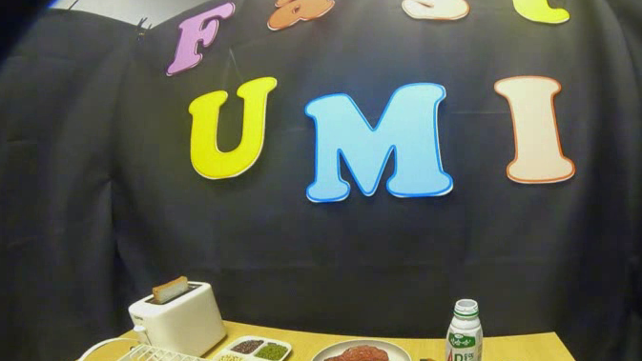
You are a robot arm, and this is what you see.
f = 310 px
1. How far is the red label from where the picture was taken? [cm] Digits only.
no red label in view
2. Locate a small divided dish and estimate the distance from the camera (cm).
(252, 350), 60.0 cm
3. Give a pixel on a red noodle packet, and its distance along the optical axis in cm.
red noodle packet not visible
4. Check the photo: how much farther is the spot at (563, 35) than the green label at (464, 340)? [cm] Digits only.
19.6
